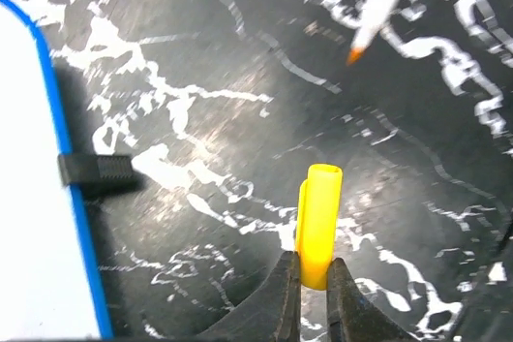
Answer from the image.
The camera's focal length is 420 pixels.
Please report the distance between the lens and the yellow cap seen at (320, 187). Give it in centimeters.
I'd estimate 13.1 centimeters.

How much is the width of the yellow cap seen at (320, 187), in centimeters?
The yellow cap seen at (320, 187): about 1.2 centimeters.

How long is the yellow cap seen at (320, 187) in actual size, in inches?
Maybe 1.6 inches.

